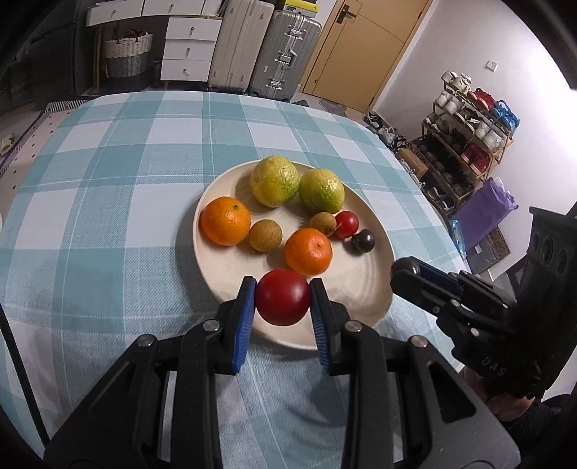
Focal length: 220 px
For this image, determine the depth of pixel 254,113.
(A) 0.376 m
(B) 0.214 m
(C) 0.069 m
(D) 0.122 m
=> A
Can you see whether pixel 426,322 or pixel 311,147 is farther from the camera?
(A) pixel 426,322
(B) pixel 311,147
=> B
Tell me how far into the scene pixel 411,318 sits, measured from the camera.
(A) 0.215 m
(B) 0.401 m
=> A
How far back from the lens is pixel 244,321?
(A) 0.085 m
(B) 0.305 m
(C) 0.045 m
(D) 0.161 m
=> A
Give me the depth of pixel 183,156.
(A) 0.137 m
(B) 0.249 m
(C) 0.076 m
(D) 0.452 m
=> B
